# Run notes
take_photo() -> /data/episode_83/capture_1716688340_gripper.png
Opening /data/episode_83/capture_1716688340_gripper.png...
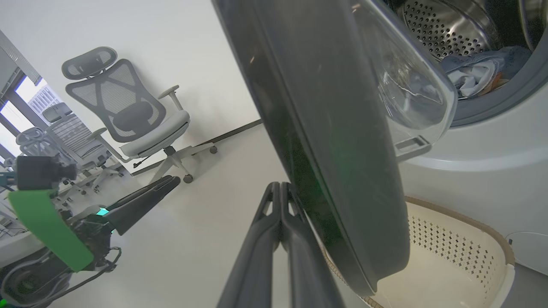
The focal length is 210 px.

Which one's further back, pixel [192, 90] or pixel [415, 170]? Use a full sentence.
Of pixel [192, 90] and pixel [415, 170], the more remote from the camera is pixel [192, 90].
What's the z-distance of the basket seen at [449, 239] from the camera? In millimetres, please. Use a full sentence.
Along the camera's viewing axis, the basket seen at [449, 239] is 392 millimeters out.
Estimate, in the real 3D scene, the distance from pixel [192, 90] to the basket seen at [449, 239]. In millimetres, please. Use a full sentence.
A straight line from pixel [192, 90] to the basket seen at [449, 239] would be 1679 millimeters long.
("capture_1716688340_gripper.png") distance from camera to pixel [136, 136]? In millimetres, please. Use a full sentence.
From the lens, pixel [136, 136] is about 1572 millimeters away.
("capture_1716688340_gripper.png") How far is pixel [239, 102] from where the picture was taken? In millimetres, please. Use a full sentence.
Looking through the camera, pixel [239, 102] is about 1634 millimeters away.
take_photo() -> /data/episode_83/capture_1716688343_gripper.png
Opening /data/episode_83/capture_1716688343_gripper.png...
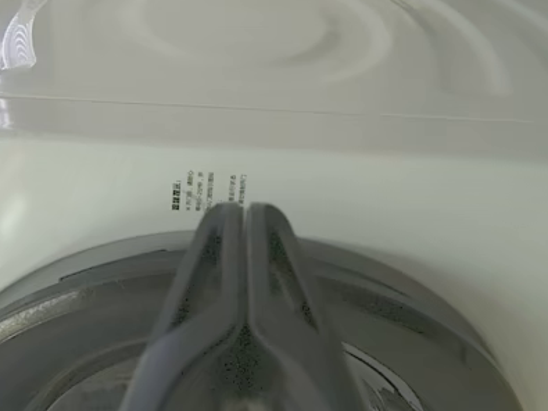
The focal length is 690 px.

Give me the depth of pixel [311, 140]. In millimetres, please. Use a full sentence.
Pixel [311, 140] sits 392 millimeters from the camera.
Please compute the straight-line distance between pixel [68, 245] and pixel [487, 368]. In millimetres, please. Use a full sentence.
A straight line from pixel [68, 245] to pixel [487, 368] would be 261 millimeters long.
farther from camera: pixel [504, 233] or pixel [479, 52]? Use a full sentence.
From the camera's viewpoint, the farther of pixel [504, 233] and pixel [479, 52] is pixel [479, 52].
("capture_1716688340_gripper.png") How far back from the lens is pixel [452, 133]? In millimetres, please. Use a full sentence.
The camera depth at pixel [452, 133] is 323 millimeters.
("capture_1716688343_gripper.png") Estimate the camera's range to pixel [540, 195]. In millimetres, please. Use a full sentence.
From where the picture was taken, pixel [540, 195] is about 411 millimeters away.
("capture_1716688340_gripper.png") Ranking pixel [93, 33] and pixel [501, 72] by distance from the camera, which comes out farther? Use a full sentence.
Between pixel [93, 33] and pixel [501, 72], the greater distance from the camera belongs to pixel [93, 33].
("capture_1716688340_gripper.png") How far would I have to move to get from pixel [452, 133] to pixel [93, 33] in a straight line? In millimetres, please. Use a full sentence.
As the crow flies, pixel [452, 133] to pixel [93, 33] is 2060 millimeters.
